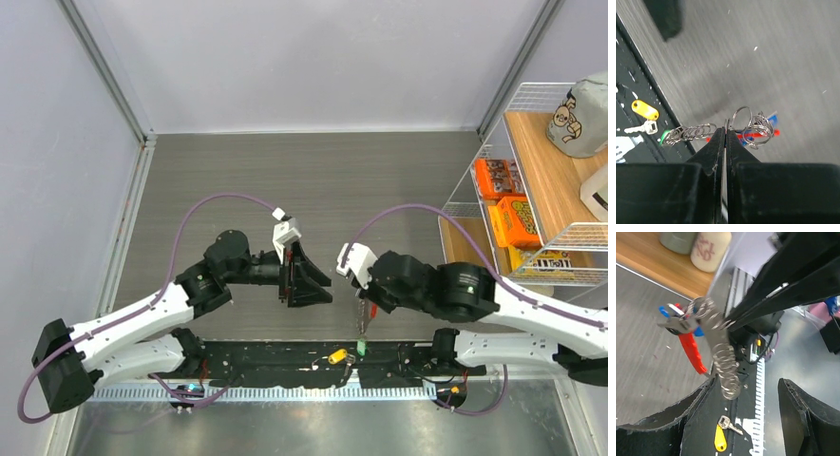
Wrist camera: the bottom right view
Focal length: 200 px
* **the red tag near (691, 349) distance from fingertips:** 14 cm
